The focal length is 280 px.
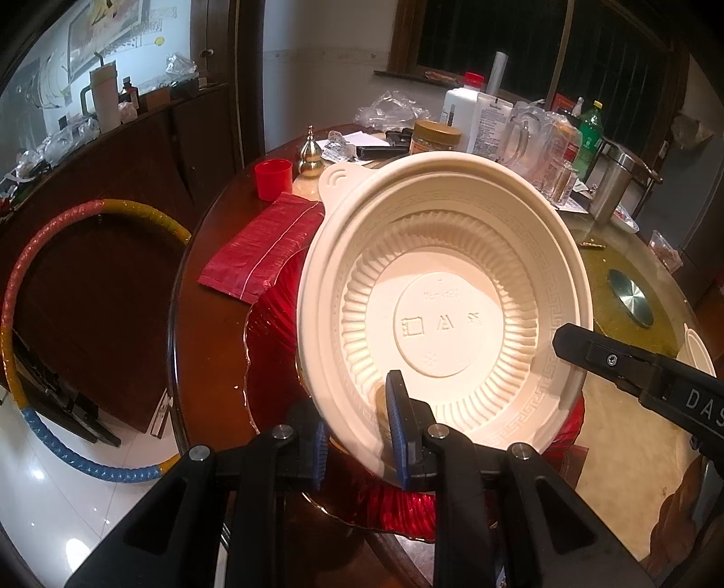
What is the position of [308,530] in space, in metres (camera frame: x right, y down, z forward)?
(-0.033, 0.145, 0.136)

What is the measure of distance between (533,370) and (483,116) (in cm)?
32.5

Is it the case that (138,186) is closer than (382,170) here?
No

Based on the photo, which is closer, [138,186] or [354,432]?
[354,432]

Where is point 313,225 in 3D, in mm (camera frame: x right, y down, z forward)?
(-52, -90, 302)

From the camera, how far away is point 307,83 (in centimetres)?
124.5

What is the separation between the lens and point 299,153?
38.2cm

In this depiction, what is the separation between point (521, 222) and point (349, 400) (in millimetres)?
120

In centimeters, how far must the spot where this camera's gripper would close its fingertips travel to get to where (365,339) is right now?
1.9

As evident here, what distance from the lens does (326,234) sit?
9.0cm

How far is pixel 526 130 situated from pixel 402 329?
0.448 m

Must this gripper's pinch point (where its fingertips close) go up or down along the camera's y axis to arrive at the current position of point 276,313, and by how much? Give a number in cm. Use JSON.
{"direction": "up", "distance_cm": 3.1}

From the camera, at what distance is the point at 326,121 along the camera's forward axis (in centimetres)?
143.0

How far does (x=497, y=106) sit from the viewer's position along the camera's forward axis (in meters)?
0.264

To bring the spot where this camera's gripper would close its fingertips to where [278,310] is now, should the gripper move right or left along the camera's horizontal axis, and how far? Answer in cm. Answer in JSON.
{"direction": "left", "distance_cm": 4.5}

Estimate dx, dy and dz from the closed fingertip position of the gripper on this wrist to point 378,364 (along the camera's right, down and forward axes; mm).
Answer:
(10, -7, 2)

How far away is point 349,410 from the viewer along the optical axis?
0.287 feet

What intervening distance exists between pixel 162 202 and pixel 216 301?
0.920m

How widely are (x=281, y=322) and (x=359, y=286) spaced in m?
0.050

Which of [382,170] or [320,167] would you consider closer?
[382,170]

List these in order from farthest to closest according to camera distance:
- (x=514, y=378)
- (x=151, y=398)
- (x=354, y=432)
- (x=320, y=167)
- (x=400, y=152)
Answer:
(x=151, y=398), (x=400, y=152), (x=320, y=167), (x=514, y=378), (x=354, y=432)

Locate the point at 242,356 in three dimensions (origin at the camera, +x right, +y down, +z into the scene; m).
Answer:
(-0.096, 0.041, 0.212)

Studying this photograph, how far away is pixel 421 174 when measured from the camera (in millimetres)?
105

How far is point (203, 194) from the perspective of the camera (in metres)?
1.066

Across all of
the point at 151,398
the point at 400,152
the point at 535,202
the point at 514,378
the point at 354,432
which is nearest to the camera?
the point at 354,432

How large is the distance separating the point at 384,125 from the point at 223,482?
2.376 ft

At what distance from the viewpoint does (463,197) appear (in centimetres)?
12.3
